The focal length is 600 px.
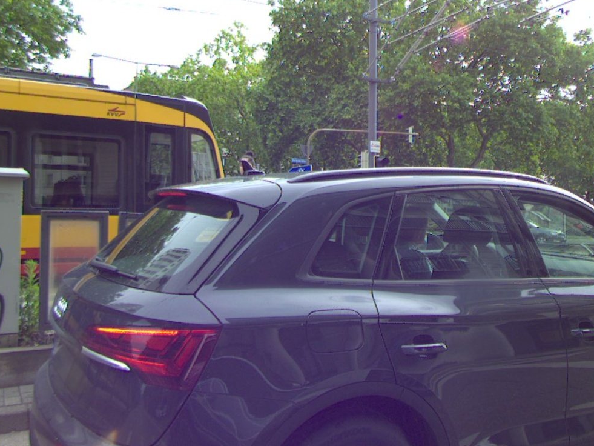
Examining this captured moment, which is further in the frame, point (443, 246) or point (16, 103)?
point (16, 103)

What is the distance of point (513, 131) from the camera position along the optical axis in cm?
4223

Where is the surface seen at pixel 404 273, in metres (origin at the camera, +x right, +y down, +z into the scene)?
(0.64, 0.29, 3.52)

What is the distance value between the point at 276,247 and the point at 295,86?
54140 mm

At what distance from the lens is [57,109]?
991 cm

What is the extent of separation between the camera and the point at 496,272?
278 cm

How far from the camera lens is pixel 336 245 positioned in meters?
2.43

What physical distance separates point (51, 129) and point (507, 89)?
1294 inches

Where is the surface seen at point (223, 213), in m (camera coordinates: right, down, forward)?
(-0.27, -0.04, 2.25)

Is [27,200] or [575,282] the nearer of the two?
[575,282]

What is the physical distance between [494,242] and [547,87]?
1852 inches

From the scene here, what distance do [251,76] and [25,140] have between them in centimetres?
4551

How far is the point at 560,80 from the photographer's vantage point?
142 ft

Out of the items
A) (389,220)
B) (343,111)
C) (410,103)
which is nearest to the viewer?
(389,220)

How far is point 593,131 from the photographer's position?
142 ft

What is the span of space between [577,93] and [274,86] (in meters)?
22.5

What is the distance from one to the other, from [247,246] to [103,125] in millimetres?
8927

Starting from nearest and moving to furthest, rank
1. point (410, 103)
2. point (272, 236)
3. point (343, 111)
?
point (272, 236)
point (410, 103)
point (343, 111)

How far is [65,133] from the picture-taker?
9.97 metres

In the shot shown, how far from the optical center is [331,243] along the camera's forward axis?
2.58 metres

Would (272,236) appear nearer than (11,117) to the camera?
Yes

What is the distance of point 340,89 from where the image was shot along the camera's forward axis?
150 feet

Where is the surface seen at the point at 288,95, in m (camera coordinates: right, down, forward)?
(-0.66, -10.26, 49.62)
